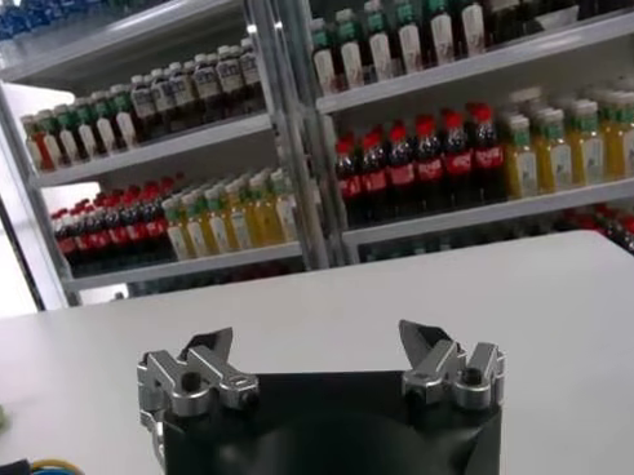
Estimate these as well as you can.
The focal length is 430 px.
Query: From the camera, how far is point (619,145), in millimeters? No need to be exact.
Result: 989
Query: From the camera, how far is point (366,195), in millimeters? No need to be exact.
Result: 1158
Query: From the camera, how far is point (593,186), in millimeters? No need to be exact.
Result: 1005
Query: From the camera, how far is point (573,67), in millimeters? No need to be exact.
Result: 1260
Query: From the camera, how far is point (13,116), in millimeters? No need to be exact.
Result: 2060
